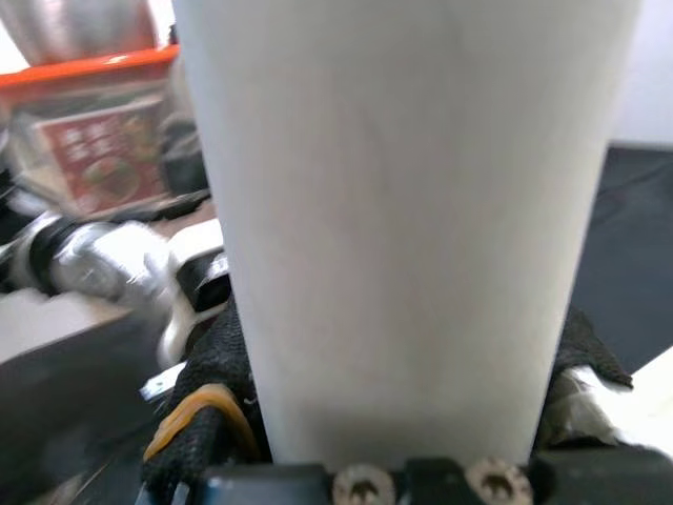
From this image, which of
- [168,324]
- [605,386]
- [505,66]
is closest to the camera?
[505,66]

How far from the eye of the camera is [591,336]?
0.224 feet

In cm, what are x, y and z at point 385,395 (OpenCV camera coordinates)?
(0.6, 1.9, 5.5)

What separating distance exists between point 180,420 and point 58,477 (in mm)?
270

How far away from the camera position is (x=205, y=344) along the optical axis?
0.220 ft

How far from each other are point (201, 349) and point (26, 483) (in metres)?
0.278

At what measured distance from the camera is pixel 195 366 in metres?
0.063

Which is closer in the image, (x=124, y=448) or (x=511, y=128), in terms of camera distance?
(x=511, y=128)

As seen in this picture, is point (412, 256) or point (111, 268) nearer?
point (412, 256)

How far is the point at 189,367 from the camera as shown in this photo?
6.3cm

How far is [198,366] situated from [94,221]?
27.4 cm

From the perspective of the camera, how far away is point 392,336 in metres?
0.051

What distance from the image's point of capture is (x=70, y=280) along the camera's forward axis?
0.274 m

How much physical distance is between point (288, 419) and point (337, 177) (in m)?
0.035

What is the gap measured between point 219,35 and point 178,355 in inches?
7.84

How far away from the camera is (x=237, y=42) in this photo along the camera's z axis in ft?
0.133

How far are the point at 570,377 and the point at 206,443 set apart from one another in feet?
0.170

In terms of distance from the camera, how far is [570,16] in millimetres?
39

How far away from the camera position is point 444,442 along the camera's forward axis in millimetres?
58

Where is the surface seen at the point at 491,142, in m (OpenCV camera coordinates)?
(0.015, -0.010, 0.041)

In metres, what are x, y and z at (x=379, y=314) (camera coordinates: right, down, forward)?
(0.005, 0.008, 0.050)

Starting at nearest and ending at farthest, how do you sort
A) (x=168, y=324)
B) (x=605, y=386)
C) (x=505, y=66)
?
(x=505, y=66)
(x=605, y=386)
(x=168, y=324)

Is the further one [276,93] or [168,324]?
[168,324]
